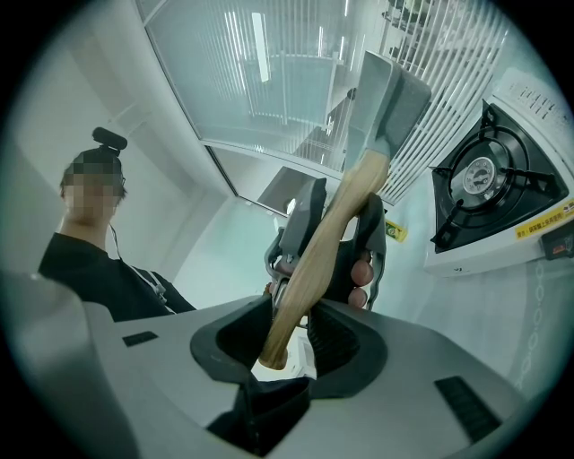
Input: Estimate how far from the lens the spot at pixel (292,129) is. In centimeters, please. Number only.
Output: 61.3
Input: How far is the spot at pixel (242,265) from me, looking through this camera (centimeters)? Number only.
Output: 150.5
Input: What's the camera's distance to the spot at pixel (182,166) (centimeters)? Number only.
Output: 172.3
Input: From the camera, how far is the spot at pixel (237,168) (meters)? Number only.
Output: 1.554
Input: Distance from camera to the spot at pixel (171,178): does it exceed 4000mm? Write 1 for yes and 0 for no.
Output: 0
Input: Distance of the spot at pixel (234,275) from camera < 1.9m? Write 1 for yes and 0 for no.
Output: 1
